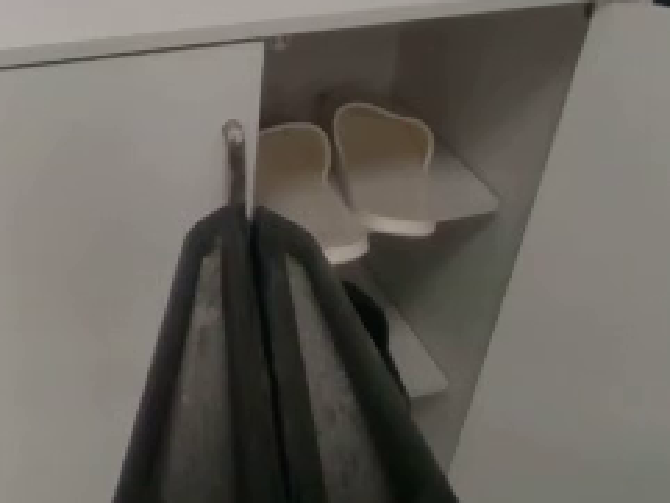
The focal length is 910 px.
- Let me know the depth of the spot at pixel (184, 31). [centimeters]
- Maybe 45.3 cm.
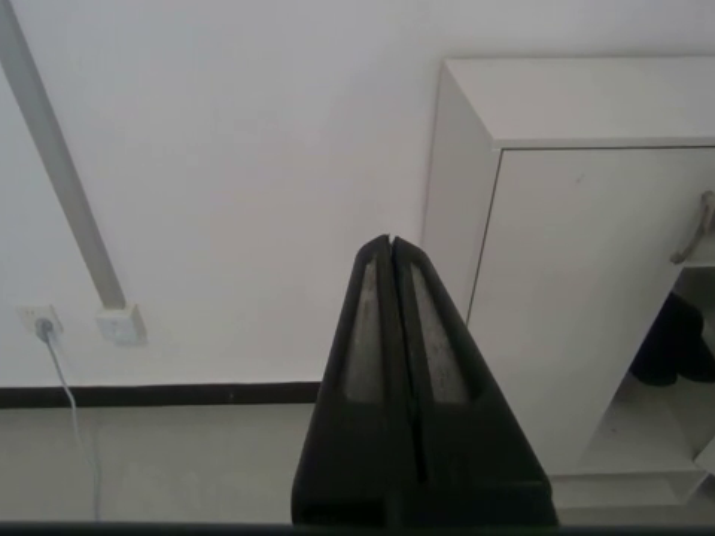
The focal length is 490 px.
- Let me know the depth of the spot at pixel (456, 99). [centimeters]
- Maybe 55.4 cm.
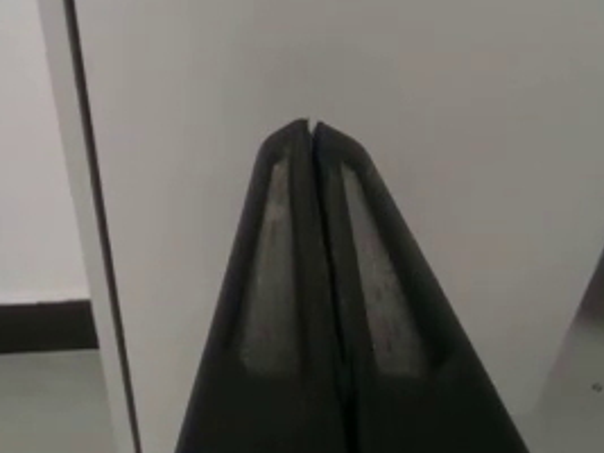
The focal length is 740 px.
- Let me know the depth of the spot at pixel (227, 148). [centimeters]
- Maybe 27.2 cm.
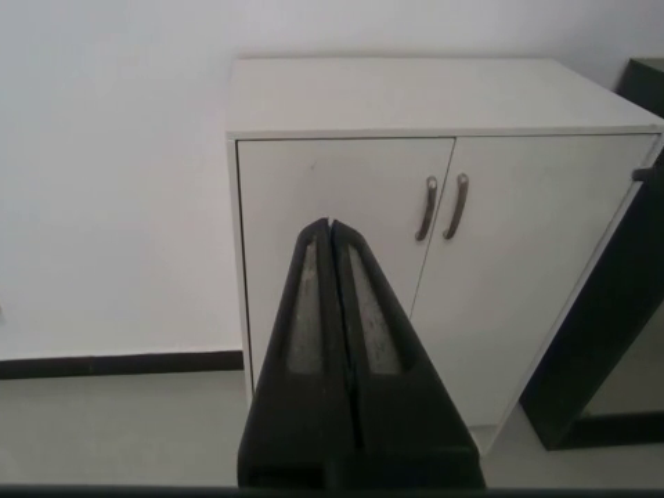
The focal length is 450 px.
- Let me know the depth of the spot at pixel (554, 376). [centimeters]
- Maybe 95.4 cm.
